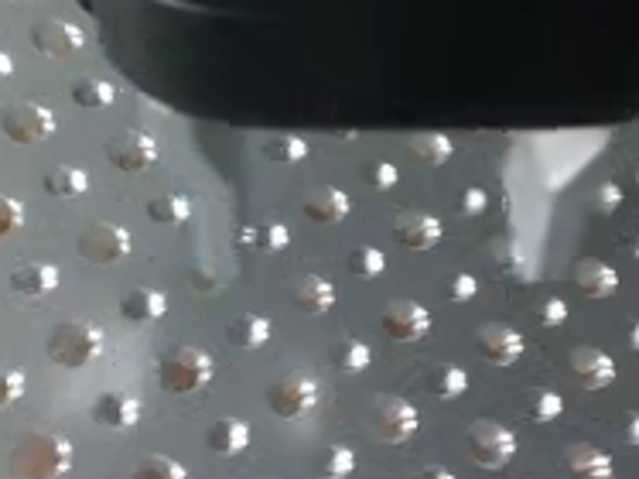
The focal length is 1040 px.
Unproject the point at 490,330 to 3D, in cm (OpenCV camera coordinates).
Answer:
(3.4, 1.8, 21.0)

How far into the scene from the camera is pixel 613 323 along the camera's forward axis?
8.58 inches

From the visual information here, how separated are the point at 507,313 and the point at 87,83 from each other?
0.317ft

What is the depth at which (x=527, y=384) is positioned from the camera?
207 millimetres

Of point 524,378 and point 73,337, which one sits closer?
point 73,337

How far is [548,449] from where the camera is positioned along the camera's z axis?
8.00 inches

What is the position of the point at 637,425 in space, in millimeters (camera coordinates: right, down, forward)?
(64, 37, 211)

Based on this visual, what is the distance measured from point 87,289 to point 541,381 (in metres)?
0.091

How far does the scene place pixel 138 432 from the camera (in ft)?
0.599

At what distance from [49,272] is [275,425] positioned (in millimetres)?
50

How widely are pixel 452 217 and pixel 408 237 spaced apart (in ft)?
0.037

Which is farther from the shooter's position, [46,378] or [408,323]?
[408,323]

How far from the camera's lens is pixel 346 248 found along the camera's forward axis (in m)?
0.208

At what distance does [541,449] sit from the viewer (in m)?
0.203

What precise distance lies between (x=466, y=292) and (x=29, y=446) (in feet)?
0.294

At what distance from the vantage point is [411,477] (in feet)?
0.634

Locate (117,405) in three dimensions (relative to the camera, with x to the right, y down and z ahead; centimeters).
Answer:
(-3.6, 2.9, 18.4)

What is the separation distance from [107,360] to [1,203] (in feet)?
0.117

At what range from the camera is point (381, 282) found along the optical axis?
0.207 m

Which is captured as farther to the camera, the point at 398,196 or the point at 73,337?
the point at 398,196

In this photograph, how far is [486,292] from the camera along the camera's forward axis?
21.3 centimetres
